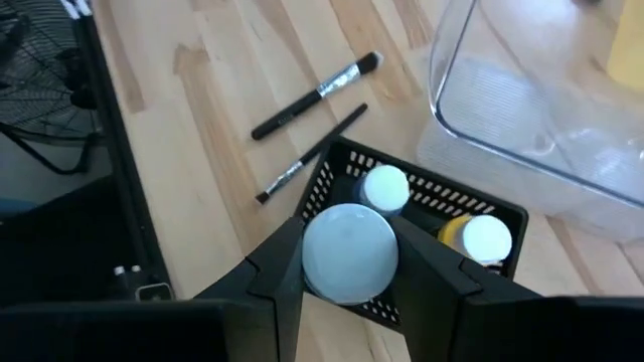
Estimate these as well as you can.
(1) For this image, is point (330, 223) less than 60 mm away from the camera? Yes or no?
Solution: No
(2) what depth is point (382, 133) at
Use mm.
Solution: 304
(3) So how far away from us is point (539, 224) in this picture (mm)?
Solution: 283
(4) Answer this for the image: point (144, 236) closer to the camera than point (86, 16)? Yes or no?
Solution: Yes
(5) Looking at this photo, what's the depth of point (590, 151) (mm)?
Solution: 298
